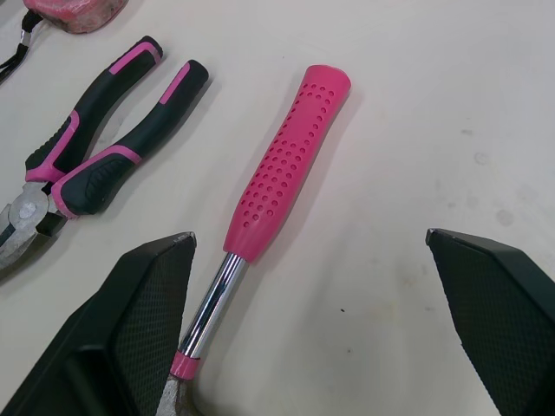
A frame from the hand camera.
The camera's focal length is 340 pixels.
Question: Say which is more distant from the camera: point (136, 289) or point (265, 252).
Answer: point (265, 252)

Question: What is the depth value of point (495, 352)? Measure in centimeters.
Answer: approximately 7.1 centimetres

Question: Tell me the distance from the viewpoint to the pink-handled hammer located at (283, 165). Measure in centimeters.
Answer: approximately 14.8 centimetres

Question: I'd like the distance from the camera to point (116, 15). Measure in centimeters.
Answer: approximately 22.2 centimetres

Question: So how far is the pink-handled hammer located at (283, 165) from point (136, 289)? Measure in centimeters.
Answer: approximately 9.5 centimetres

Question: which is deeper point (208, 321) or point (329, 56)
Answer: point (329, 56)

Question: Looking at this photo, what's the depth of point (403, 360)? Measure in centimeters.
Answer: approximately 12.7 centimetres

